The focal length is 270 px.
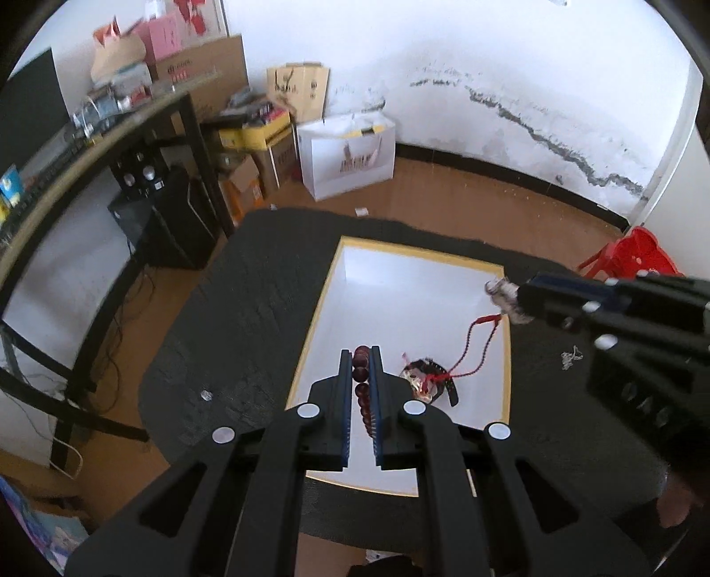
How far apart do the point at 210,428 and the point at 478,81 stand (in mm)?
1690

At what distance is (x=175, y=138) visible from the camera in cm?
66.0

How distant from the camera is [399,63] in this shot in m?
1.044

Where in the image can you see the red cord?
(482, 341)

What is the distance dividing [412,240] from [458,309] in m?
0.175

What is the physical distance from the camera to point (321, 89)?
45.97 inches

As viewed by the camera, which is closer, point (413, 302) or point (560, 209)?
point (413, 302)

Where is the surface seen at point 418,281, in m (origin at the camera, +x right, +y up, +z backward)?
(0.099, 0.012, -0.424)

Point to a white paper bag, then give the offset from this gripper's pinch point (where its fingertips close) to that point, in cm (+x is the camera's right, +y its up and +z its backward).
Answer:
[348, 155], offset (-3.3, 63.3, -98.7)

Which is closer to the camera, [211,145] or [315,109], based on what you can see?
[211,145]

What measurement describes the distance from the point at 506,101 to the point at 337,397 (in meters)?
1.627

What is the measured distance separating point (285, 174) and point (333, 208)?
1.237 ft

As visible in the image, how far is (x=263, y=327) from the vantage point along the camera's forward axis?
0.425 m

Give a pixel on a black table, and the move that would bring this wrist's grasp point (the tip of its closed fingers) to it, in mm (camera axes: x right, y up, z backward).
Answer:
(247, 301), offset (-190, 12, -322)

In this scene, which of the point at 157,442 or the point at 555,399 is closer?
the point at 157,442

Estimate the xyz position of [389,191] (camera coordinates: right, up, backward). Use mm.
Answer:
(174, 497, -1332)

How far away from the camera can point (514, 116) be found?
3.573 feet

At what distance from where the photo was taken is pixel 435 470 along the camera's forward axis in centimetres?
5.0

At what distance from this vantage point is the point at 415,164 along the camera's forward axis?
1494 mm

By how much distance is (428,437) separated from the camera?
62mm

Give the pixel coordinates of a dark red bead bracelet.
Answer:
[361, 389]
